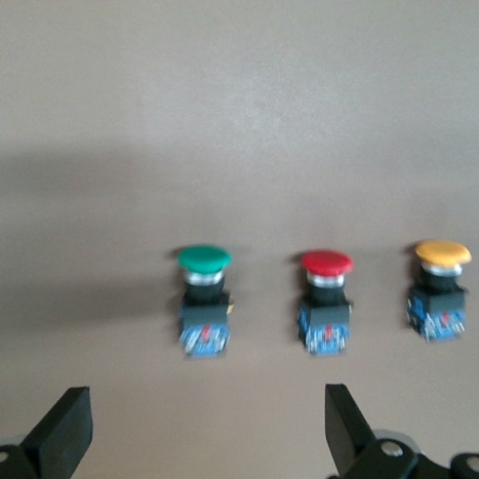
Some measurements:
the green-capped button near (203, 258) how wide
Reply in plain English.
=> The green-capped button near (203, 258): about 1.5 inches.
Looking at this photo, what's the depth of the green-capped button near (203, 258)? Reply in plain English.
=> Maybe 11.0 inches.
